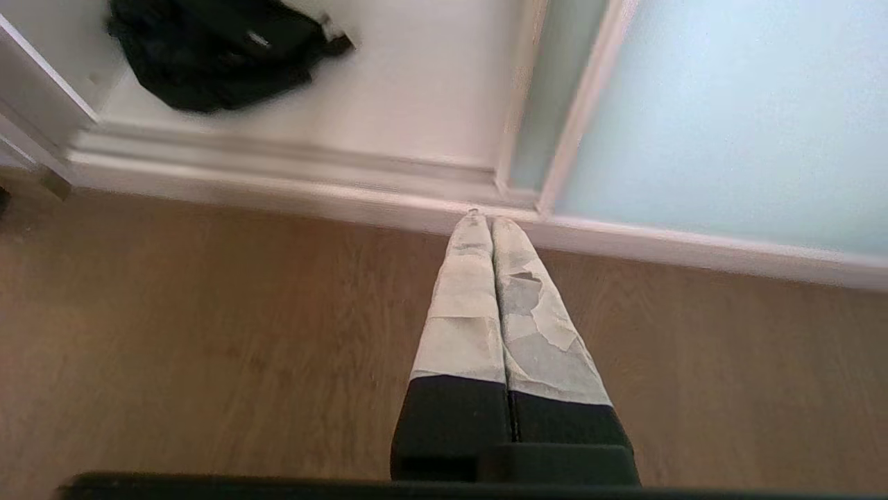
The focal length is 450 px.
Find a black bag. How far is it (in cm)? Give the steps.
Position in the image: (220, 53)
Edge pixels: (125, 56), (336, 56)
Apparent size = 336 - 125 = 211 px
Real size: about 37.3 cm
Depth = focal length * real size / apparent size = 450 * 37.3 / 211 = 79.5 cm
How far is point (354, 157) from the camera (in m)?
0.792
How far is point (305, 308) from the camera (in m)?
0.746
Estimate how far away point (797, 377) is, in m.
0.753
